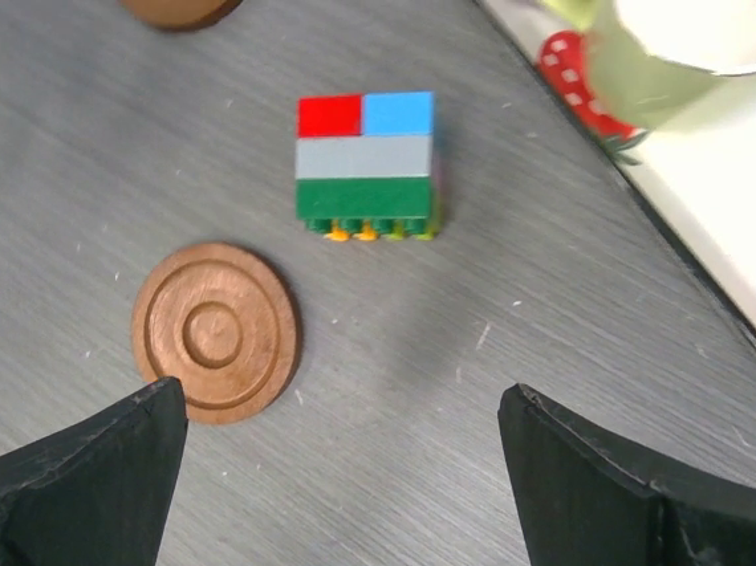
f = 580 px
1. More than 3 cm wide: is that true of the multicoloured block toy near (365, 133)? (yes/no)
Yes
2. Which of the darker coaster near (216, 337) or the strawberry-print tray near (740, 172) is the shorter distance from the camera?
The strawberry-print tray
